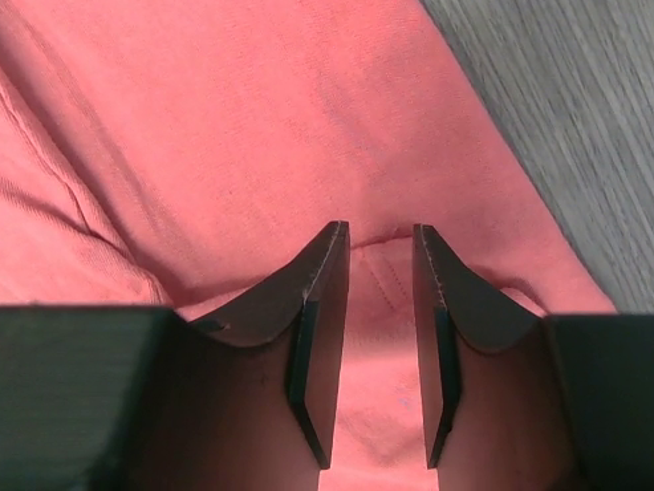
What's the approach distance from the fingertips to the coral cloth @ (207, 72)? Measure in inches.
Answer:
1.7
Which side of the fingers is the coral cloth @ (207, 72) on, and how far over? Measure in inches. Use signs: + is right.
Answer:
-2.1
